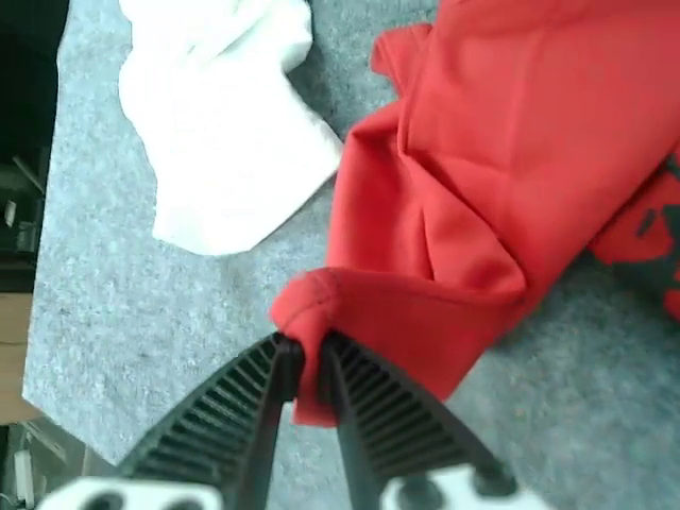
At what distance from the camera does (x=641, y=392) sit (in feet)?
0.477

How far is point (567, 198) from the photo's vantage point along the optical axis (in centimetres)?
13.8

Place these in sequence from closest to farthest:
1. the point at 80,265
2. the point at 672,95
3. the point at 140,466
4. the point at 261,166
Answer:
the point at 140,466 → the point at 672,95 → the point at 261,166 → the point at 80,265

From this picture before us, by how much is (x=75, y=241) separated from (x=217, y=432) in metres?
0.316

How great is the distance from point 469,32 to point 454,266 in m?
0.073

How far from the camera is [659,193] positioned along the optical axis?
0.432ft

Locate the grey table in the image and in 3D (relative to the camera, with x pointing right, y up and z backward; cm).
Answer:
[160,352], at (-10.5, -5.7, -28.5)

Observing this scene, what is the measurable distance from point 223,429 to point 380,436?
0.030m

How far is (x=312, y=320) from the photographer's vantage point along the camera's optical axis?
0.411 feet

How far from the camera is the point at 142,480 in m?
0.078

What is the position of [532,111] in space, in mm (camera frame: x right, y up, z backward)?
(56, 42, -140)

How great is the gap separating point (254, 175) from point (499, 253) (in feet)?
0.414

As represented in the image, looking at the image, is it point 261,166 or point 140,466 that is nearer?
point 140,466

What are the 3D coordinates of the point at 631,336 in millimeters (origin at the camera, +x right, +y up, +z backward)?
(90, -25, -148)

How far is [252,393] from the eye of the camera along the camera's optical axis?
0.335ft

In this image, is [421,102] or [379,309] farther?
[421,102]

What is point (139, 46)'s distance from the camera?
279mm

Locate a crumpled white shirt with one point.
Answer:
[224,118]

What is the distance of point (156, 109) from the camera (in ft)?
0.850
